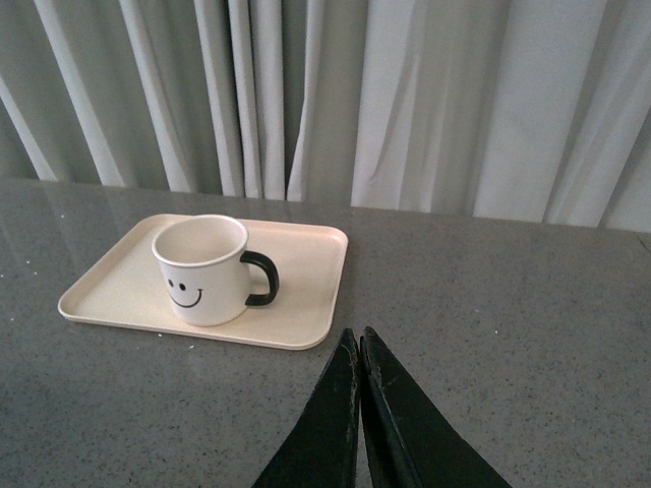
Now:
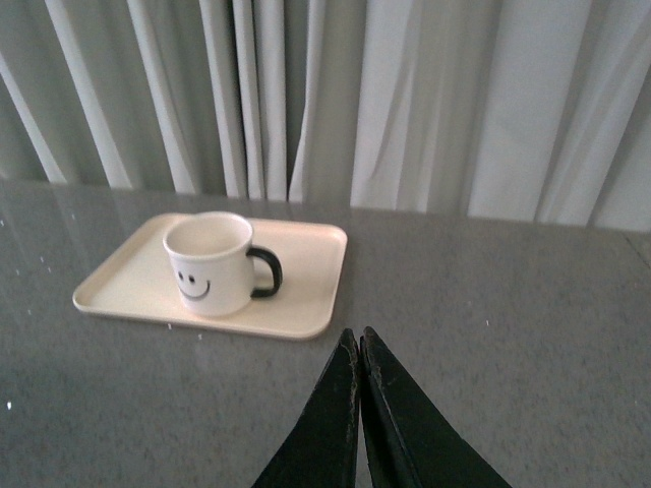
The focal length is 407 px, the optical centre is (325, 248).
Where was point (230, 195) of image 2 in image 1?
[226, 194]
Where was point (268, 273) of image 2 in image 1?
[263, 279]
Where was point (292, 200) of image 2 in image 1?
[290, 199]
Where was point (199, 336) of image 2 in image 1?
[191, 346]
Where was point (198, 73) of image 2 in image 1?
[192, 67]
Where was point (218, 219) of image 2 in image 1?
[210, 223]
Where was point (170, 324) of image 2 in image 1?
[160, 334]
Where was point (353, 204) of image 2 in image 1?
[354, 204]
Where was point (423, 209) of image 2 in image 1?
[427, 210]
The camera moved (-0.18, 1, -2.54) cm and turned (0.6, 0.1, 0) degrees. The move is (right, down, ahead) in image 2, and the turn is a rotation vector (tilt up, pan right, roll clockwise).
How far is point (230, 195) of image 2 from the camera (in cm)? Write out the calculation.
Same point in image 1: (226, 194)
Lens distortion: small
Without the rotation = (226, 194) rotated by (-0.6, -0.1, 0) degrees = (225, 198)
Parallax in x = 225 − 230 = -5 px, too small to triangulate
Estimated depth ≈ 72.1 cm
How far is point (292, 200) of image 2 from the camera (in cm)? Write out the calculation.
Same point in image 1: (290, 199)
Lens distortion: small
Without the rotation = (290, 199) rotated by (-0.6, -0.1, 0) degrees = (289, 203)
Parallax in x = 289 − 292 = -3 px, too small to triangulate
Estimated depth ≈ 70.2 cm
